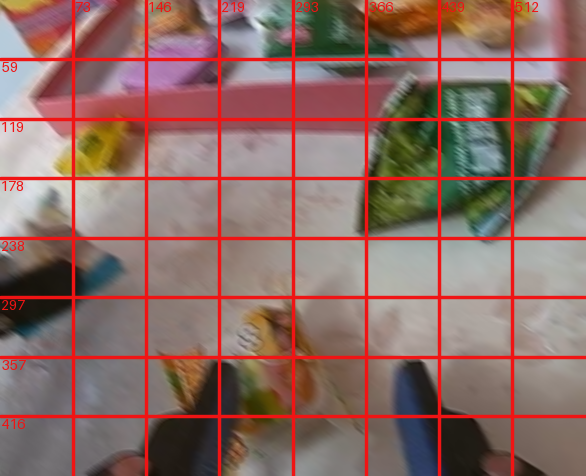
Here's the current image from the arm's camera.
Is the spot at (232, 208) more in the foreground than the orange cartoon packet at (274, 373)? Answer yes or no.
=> no
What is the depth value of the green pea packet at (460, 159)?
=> Looking through the camera, the green pea packet at (460, 159) is about 138 millimeters away.
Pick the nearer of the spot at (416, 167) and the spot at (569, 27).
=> From the camera's viewpoint, the closer of the spot at (416, 167) and the spot at (569, 27) is the spot at (416, 167).
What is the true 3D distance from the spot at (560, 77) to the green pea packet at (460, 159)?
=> The distance from the spot at (560, 77) to the green pea packet at (460, 159) is 50 millimeters.
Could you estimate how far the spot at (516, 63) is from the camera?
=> The photo places the spot at (516, 63) at a depth of 189 millimeters.
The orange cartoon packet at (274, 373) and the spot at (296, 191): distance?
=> Measured point to point, the orange cartoon packet at (274, 373) and the spot at (296, 191) are 82 millimeters apart.
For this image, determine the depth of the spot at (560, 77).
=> The distance from the camera to the spot at (560, 77) is 140 millimeters.
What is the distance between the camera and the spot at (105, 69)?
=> The estimated depth of the spot at (105, 69) from the camera is 299 millimeters.
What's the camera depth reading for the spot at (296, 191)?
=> The range from the camera to the spot at (296, 191) is 189 millimeters.
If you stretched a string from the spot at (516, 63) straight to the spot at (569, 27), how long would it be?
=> Taking depth into account, the spot at (516, 63) and the spot at (569, 27) are 49 millimeters apart.
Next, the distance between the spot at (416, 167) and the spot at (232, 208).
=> The estimated distance from the spot at (232, 208) to the spot at (416, 167) is 78 millimeters.
